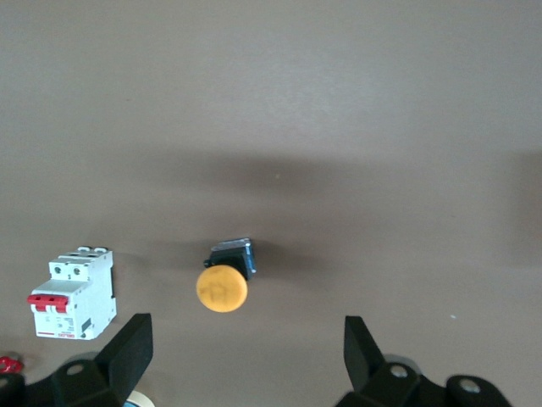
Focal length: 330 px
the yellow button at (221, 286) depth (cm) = 24.9
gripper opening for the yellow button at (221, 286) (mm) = 38
